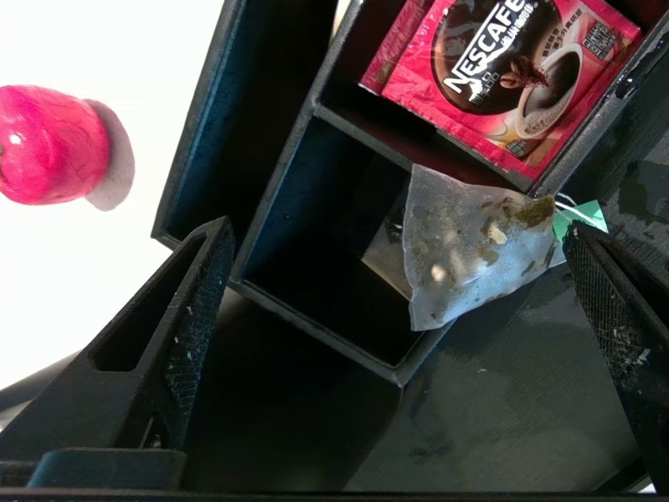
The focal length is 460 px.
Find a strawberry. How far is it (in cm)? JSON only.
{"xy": [37, 143], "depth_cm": 26.1}
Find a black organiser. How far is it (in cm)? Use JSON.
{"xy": [306, 210], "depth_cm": 19.3}
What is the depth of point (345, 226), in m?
0.232
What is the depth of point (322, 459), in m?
0.195
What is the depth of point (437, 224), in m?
0.138
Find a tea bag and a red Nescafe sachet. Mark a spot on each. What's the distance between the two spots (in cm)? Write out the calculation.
Tea bag: at (474, 257), depth ≈ 12.5 cm
Red Nescafe sachet: at (509, 76), depth ≈ 15.9 cm
Offset across the image ≈ 6.7 cm
Depth offset = 15.9 - 12.5 = 3.4 cm
Distance = sqrt(offset across the image^2 + depth offset^2) = sqrt(6.7^2 + 3.4^2) = 7.5 cm
